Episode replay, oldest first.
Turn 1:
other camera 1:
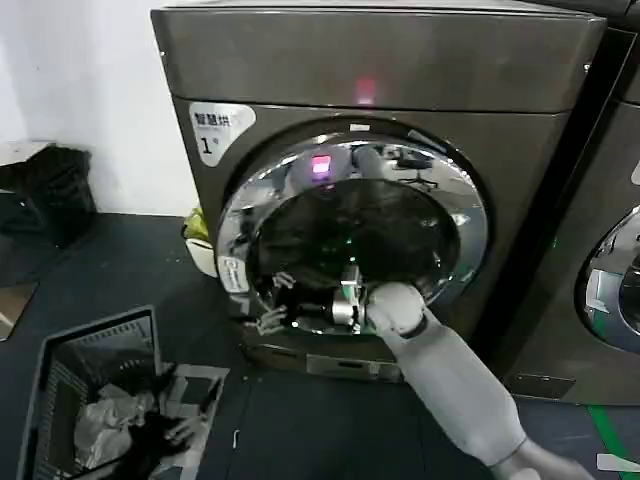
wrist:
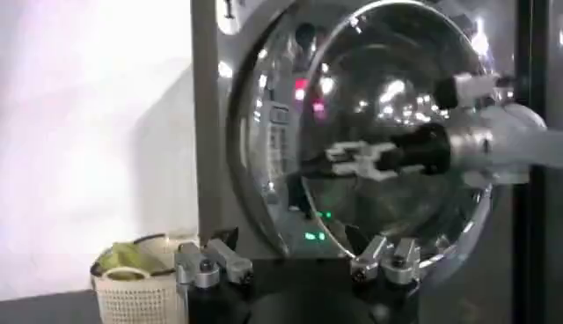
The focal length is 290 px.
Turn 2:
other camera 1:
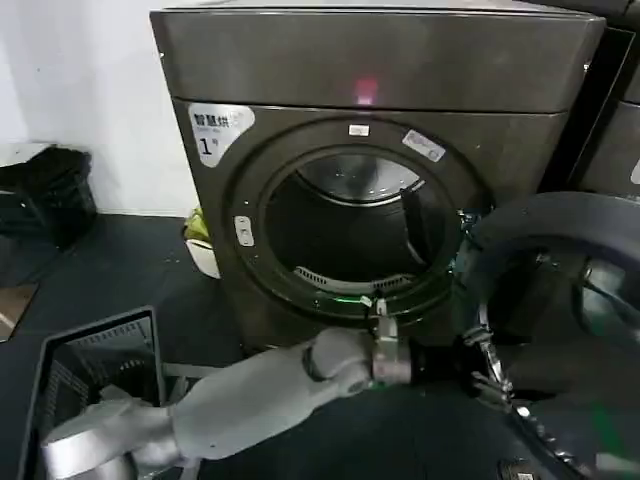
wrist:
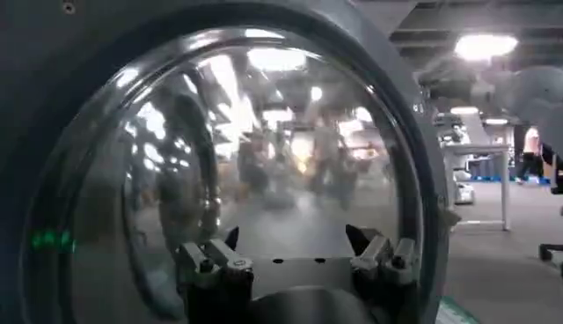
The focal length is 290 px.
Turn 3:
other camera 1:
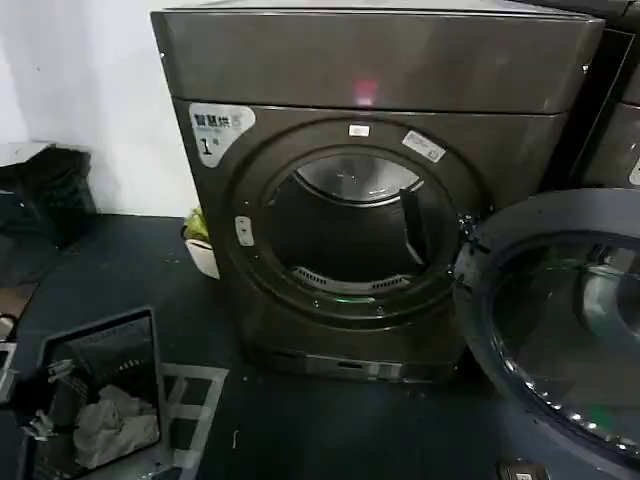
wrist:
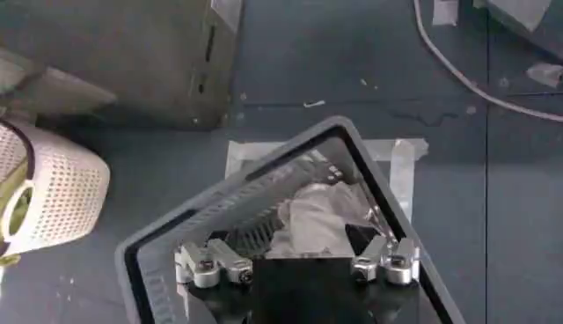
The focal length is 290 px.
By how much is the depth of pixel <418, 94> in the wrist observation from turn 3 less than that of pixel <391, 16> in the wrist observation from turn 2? 192.6 inches
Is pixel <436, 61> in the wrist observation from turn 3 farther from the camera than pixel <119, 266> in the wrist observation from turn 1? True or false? false
